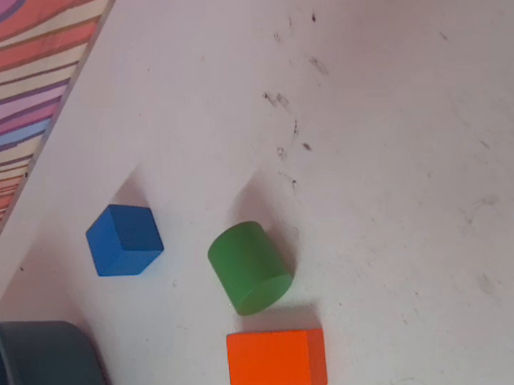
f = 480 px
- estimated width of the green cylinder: 29 mm
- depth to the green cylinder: 216 mm
